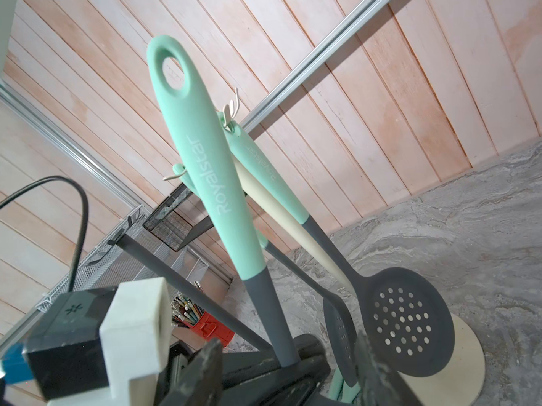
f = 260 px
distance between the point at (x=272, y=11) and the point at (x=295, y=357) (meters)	0.574
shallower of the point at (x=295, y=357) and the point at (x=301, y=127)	point at (x=295, y=357)
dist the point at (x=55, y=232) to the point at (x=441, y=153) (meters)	1.050
